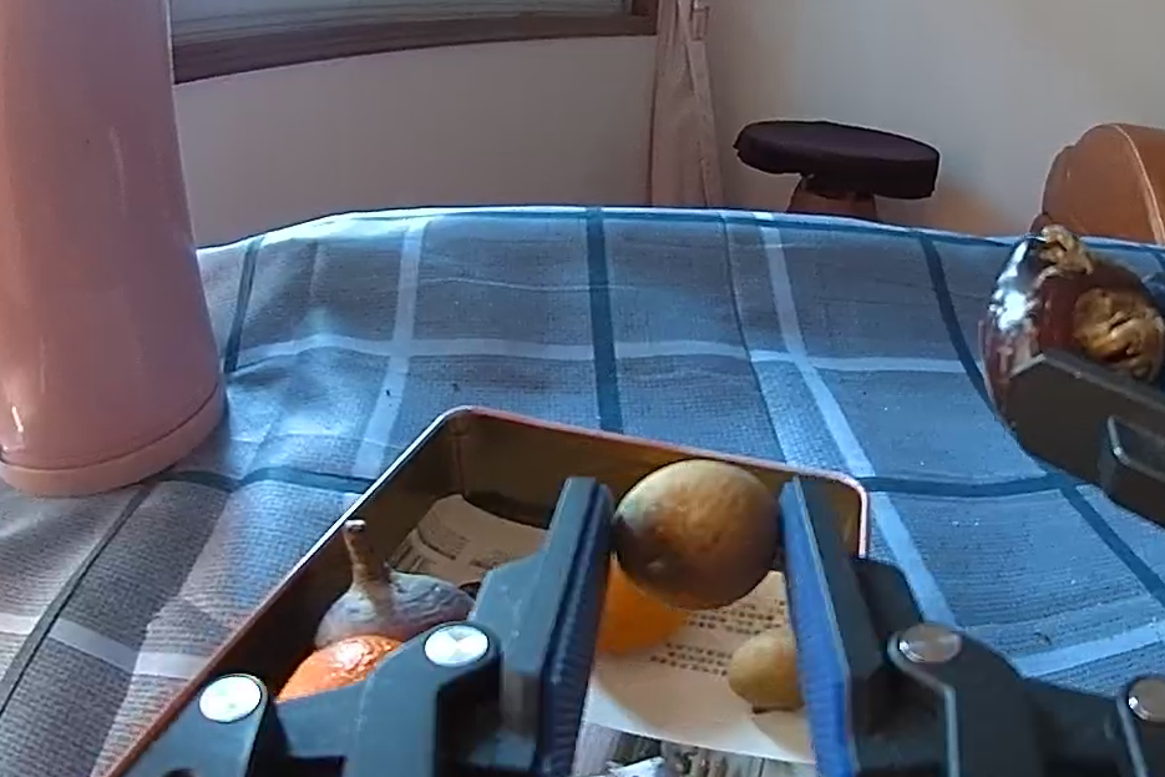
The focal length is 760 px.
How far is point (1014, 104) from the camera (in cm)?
229.4
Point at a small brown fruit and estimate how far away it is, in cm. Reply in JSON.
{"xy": [766, 661], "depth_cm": 19.8}
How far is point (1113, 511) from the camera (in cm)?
30.5
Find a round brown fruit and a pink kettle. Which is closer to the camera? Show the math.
Round brown fruit: pixel (698, 525), depth ≈ 11.4 cm
Pink kettle: pixel (102, 386), depth ≈ 24.8 cm
Compare the depths: 11.4 < 24.8
Closer: round brown fruit
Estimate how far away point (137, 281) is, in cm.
26.2
